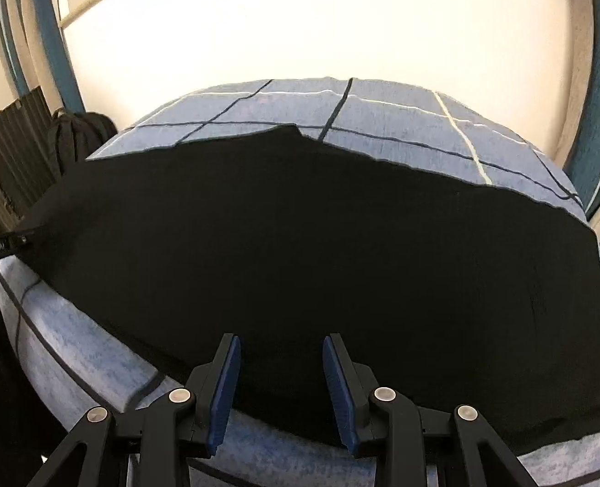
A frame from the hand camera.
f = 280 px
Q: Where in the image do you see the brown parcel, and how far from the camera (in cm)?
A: No brown parcel in view, so I can't say.
Q: Find the bedcover. Give the pixel, then the depth in cm.
A: (67, 343), 12.1 cm
Q: The surface at (428, 61) and the surface at (458, 413): which is further from the camera?
A: The surface at (428, 61)
